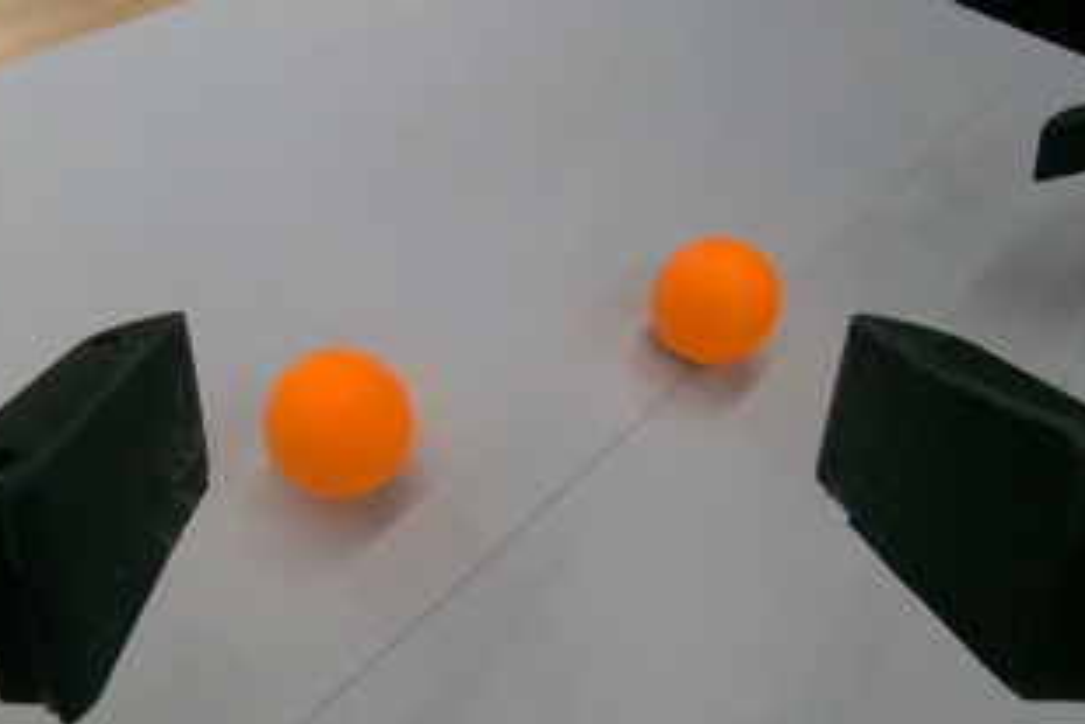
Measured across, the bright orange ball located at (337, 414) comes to 3.8 cm.
